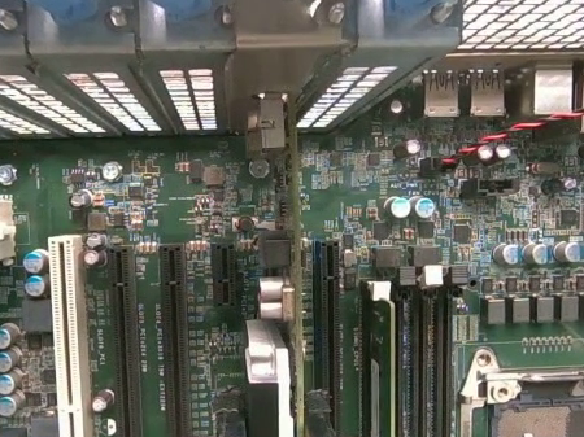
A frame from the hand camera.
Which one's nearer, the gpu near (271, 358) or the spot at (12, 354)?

the gpu near (271, 358)

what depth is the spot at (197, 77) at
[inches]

4.6 inches

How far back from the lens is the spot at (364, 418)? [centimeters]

21.1 centimeters

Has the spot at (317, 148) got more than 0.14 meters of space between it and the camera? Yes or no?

yes

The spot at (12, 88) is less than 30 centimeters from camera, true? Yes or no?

yes

